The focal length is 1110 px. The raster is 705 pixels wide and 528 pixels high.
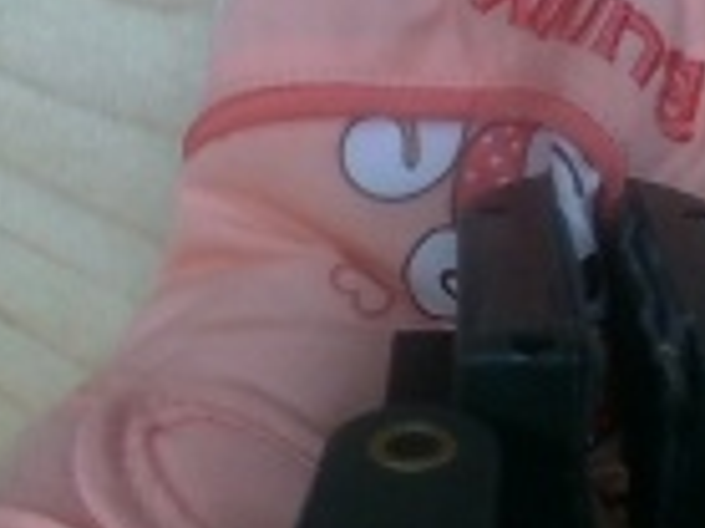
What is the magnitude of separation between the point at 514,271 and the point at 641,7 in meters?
0.044

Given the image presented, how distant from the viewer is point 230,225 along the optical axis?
0.114 metres

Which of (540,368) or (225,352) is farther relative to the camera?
(225,352)

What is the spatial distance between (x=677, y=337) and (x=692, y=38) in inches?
1.88

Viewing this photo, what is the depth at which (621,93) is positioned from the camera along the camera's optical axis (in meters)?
0.115

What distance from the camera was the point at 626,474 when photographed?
8.6cm

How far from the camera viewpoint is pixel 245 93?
0.119 m

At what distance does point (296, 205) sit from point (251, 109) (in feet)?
0.040

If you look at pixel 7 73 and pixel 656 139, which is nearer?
pixel 656 139

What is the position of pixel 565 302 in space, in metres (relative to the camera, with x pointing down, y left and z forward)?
(0.003, -0.016, 0.083)

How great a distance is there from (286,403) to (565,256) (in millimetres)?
28

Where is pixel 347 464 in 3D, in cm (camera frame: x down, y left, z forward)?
(1.3, 0.0, 7.0)

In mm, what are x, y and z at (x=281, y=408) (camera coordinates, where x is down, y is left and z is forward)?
(13, 6, 99)

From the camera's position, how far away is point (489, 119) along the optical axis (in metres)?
0.114

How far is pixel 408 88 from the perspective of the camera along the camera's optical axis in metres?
0.116

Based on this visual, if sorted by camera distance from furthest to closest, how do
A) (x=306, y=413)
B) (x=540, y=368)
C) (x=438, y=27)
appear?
(x=438, y=27), (x=306, y=413), (x=540, y=368)

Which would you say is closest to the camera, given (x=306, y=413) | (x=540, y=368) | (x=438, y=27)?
(x=540, y=368)

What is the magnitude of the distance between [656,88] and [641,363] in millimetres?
42

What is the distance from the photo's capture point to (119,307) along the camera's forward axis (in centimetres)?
12.9

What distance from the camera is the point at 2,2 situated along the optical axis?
14.1 cm

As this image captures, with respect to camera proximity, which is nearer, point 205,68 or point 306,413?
point 306,413

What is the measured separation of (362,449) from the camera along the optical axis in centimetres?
7.2

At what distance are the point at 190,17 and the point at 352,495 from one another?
0.289 ft
